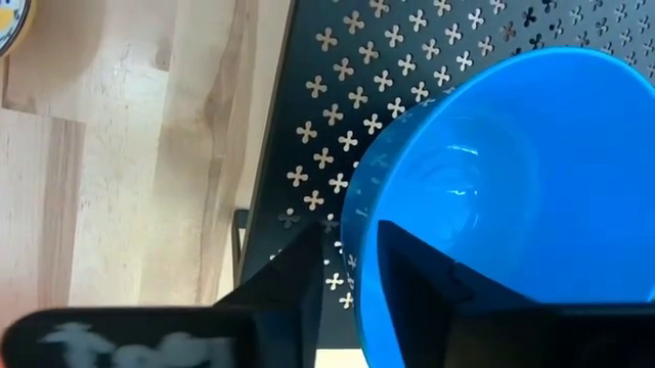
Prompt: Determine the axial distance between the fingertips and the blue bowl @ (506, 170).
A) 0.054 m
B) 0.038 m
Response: B

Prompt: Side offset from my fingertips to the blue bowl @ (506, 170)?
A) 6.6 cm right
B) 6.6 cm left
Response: A

